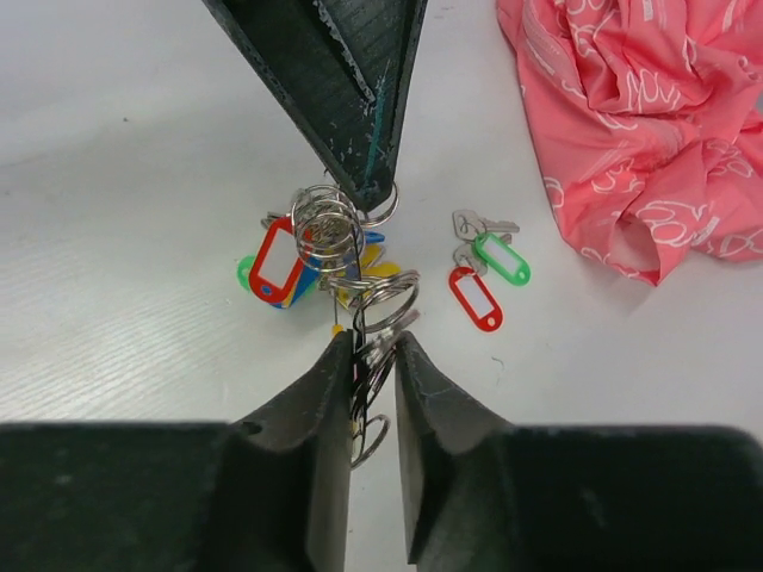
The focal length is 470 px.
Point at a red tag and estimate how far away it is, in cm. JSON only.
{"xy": [465, 280], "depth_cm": 31.7}
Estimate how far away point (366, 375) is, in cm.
13.1
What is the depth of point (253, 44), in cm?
12.2
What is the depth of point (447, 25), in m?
0.40
